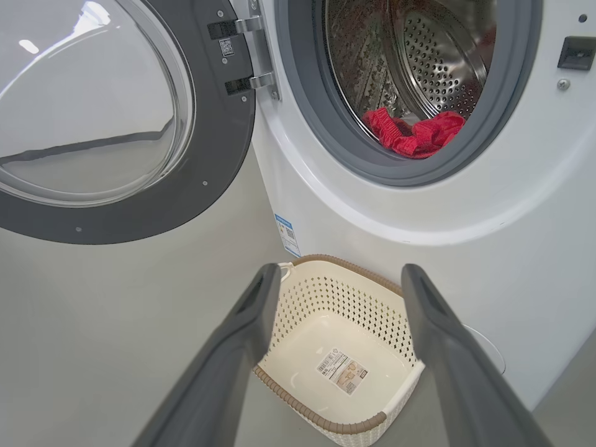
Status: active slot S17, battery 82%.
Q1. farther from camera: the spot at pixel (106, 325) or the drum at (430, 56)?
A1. the spot at pixel (106, 325)

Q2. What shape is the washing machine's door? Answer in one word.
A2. Round

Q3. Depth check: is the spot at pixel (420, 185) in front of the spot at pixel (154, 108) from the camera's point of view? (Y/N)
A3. Y

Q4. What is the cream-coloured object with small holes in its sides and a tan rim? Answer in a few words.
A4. A laundry basket

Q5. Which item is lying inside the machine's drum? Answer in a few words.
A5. A red cloth

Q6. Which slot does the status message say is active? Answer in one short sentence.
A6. The active slot is S17.

